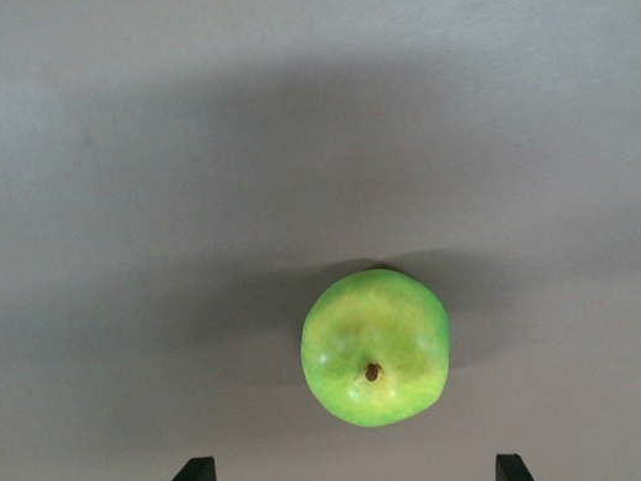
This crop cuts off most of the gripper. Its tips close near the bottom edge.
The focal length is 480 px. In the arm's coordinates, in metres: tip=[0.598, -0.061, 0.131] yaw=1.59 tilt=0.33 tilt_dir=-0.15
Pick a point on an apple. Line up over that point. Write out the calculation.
Apple: pixel (375, 344)
Where the gripper would land: (371, 352)
Offset right in the image ≈ 0.001 m
Offset up in the image ≈ 0.005 m
Image right, in the arm's axes = (cos(yaw), sin(yaw)) = (cos(1.59), sin(1.59)) = (-0.019, 1.000)
Image up, in the arm's axes = (-sin(yaw), cos(yaw)) = (-1.000, -0.019)
Move = offset right * image right + offset up * image up = 0.001 * (-0.019, 1.000) + 0.005 * (-1.000, -0.019) = (-0.005, 0.001) m
Target = tip + move = (0.598, -0.061) + (-0.005, 0.001) = (0.593, -0.060) m
Length of the move = sqrt((-0.005)^2 + 0.001^2) = 0.005 m
Lined up already (within 0.02 m)? 0.005 < 0.02, so yes
